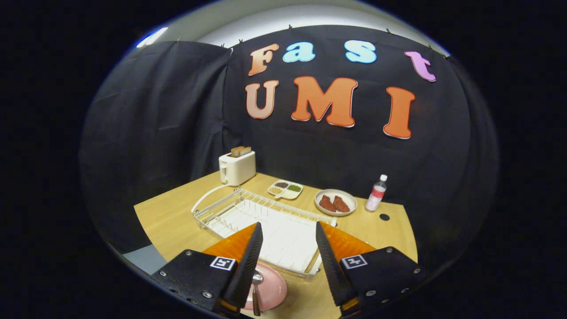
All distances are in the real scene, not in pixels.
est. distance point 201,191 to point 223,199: 0.249m
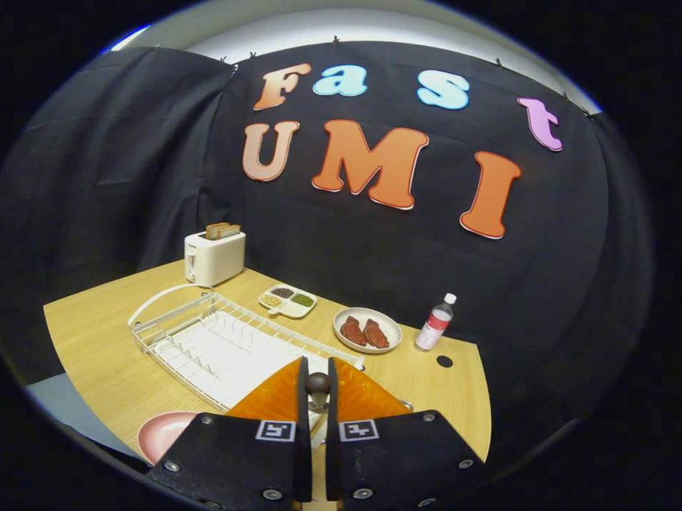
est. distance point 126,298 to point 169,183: 0.678m
